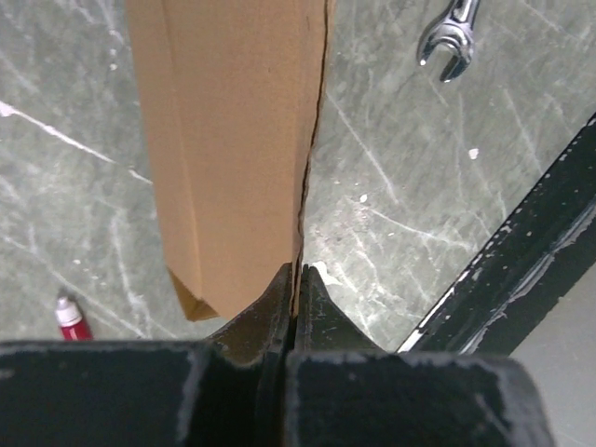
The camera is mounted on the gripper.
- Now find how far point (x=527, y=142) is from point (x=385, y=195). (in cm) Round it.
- ~14 centimeters
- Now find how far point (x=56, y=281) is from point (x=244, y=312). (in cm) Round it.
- ~35 centimeters
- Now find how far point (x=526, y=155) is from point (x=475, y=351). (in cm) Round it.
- ~22 centimeters
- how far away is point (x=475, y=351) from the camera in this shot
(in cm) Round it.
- ~43 centimeters
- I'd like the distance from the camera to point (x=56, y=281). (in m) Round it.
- ~0.37 meters
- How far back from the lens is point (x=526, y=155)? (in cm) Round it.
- ~36 centimeters
